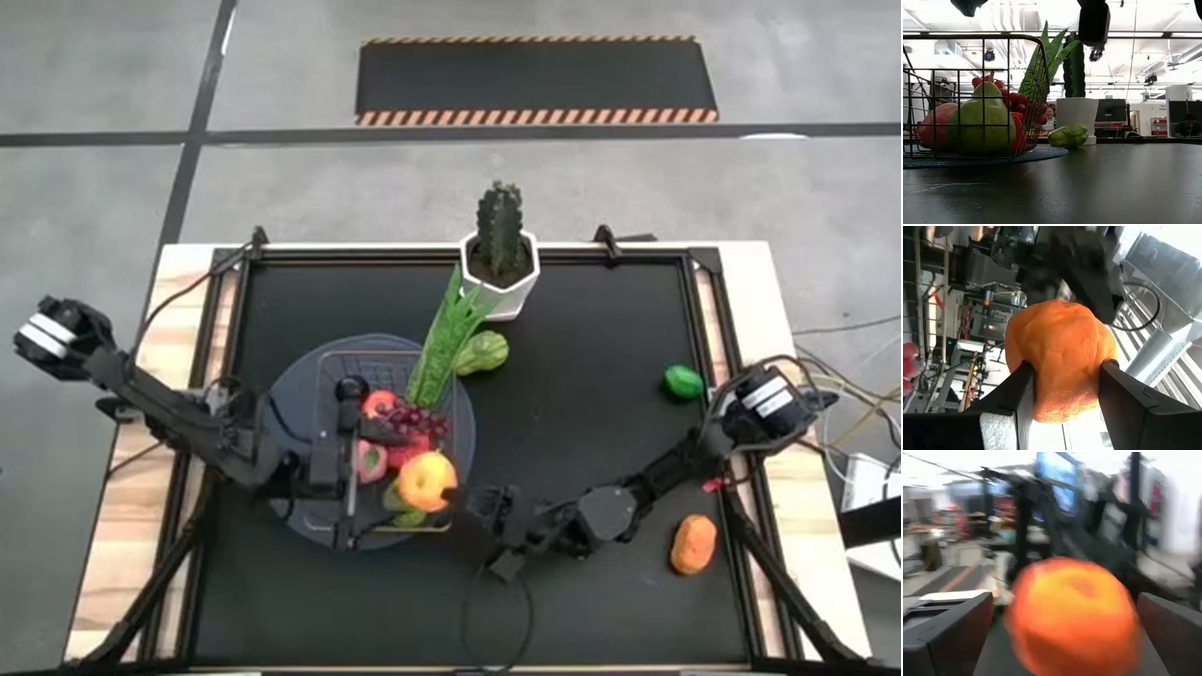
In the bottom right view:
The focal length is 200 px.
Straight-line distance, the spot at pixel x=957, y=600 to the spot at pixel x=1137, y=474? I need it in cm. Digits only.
69.2
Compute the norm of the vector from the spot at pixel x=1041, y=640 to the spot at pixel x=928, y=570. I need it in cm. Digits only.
440.2
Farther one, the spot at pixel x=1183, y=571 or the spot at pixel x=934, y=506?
spot at pixel x=934, y=506
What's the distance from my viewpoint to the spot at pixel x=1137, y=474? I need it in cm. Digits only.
54.2
